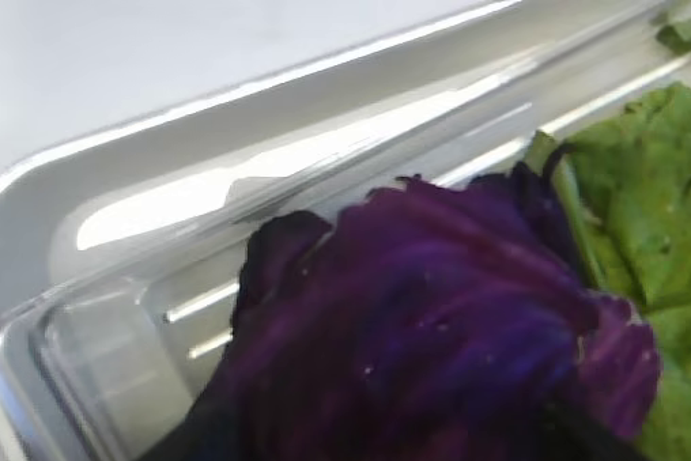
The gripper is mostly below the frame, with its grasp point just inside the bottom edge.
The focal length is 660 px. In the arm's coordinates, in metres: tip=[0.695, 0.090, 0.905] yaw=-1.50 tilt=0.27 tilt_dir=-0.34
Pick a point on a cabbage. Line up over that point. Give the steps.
Cabbage: pixel (406, 339)
Spot straight below the gripper: (383, 436)
Gap right in the picture ~ 0.005 m
Gap up in the picture ~ 0.019 m
Picture right, in the arm's axes = (cos(yaw), sin(yaw)) = (cos(-1.50), sin(-1.50)) = (0.071, -0.997)
Picture up, in the arm's axes = (-sin(yaw), cos(yaw)) = (0.997, 0.071)
Move = gap right * picture right + gap up * picture up = 0.005 * (0.071, -0.997) + 0.019 * (0.997, 0.071) = (0.019, -0.004) m
New position = tip + move = (0.695, 0.090) + (0.019, -0.004) = (0.714, 0.086) m
Length of the move = sqrt(0.019**2 + (-0.004)**2) = 0.019 m
Already lined up (within 0.02 m)? 0.019 < 0.02, so yes
